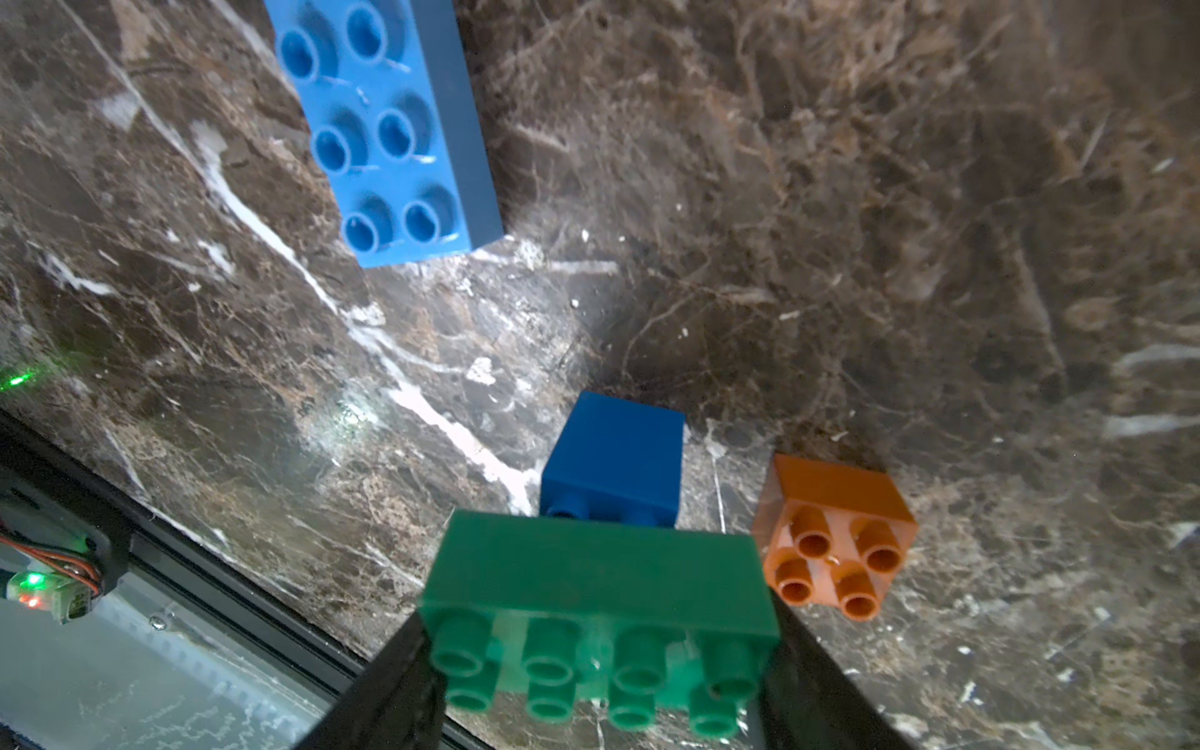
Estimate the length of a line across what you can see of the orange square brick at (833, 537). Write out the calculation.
Physical size ≈ 3.7 cm
Opposite edges: (817, 604), (850, 466)
Size in the image = √((850 − 817)² + (604 − 466)²) = 142 px
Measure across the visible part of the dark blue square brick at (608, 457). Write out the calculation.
Physical size ≈ 3.2 cm
Opposite edges: (552, 452), (681, 465)
Size in the image = √((681 − 552)² + (465 − 452)²) = 130 px
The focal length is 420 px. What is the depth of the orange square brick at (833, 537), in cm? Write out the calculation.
Distance from the camera = focal length × physical size ÷ size in the image = 420 × 3.7 ÷ 142 = 10.9 cm
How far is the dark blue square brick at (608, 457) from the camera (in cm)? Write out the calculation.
Distance from the camera = focal length × physical size ÷ size in the image = 420 × 3.2 ÷ 130 = 10.3 cm
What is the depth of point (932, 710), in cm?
15.4
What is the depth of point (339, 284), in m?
0.131
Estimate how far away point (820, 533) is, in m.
0.103
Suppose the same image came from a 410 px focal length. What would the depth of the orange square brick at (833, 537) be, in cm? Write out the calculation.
Distance from the camera = focal length × physical size ÷ size in the image = 410 × 3.7 ÷ 142 = 10.7 cm
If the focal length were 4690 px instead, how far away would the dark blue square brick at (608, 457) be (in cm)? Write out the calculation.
Distance from the camera = focal length × physical size ÷ size in the image = 4690 × 3.2 ÷ 130 = 115.4 cm
